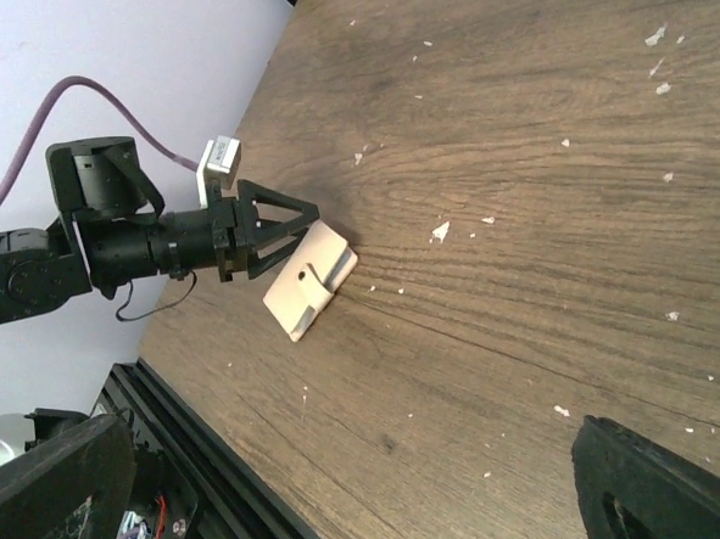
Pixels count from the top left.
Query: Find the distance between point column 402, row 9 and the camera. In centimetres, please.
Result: 56.3 cm
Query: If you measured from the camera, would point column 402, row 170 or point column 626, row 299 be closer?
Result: point column 626, row 299
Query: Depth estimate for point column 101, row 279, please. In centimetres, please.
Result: 40.3 cm
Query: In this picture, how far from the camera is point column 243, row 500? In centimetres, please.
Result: 43.6 cm
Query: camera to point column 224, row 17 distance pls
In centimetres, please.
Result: 80.3 cm
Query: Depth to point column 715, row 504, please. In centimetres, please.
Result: 6.2 cm
